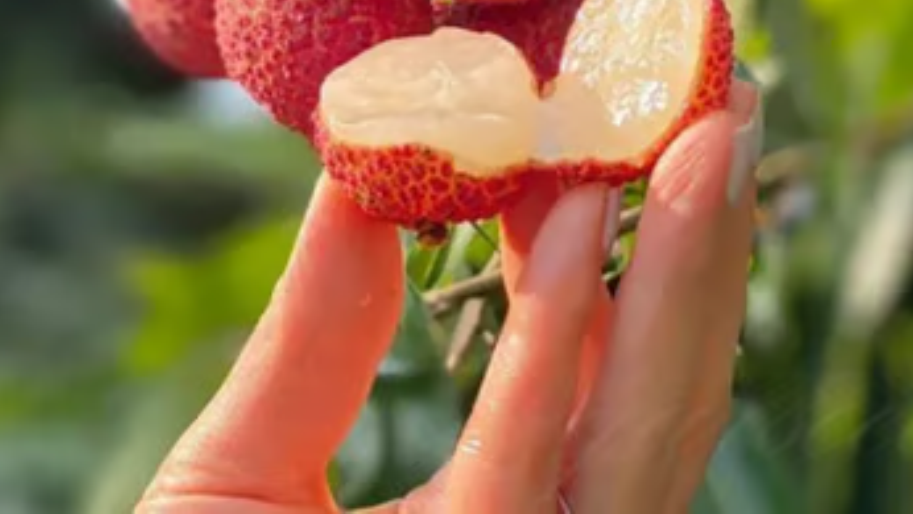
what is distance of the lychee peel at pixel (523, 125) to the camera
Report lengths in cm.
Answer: approx. 50.4cm
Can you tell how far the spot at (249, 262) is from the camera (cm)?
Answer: approx. 82.5cm
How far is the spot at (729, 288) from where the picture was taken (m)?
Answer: approx. 0.500m
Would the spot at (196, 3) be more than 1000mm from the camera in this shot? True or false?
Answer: false
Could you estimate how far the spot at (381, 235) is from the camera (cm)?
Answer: approx. 51.1cm
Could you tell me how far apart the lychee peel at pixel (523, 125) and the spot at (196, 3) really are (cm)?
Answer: approx. 9.2cm
